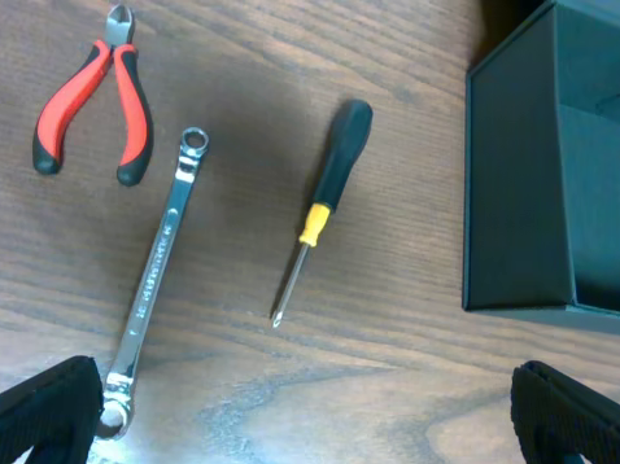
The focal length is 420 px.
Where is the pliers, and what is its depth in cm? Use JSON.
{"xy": [69, 97], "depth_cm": 22.2}
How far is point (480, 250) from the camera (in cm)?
26.9
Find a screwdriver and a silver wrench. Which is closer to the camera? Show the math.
Screwdriver: pixel (352, 121), depth ≈ 26.0 cm
Silver wrench: pixel (118, 389), depth ≈ 20.4 cm
Comparison: 20.4 < 26.0
Answer: silver wrench
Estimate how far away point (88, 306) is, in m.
0.212
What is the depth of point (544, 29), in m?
0.250
